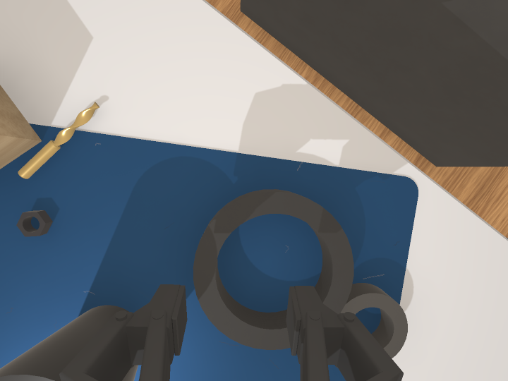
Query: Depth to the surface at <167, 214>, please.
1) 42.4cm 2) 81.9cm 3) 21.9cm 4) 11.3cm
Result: 3)
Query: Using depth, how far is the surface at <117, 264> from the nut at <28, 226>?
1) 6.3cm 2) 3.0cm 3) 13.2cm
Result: 1)
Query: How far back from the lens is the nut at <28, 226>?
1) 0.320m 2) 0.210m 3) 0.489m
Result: 2)
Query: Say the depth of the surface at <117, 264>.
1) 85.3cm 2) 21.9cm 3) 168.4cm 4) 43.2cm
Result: 2)
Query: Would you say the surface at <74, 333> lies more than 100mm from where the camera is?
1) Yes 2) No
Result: 1)
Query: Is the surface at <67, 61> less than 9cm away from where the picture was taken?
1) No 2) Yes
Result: 1)
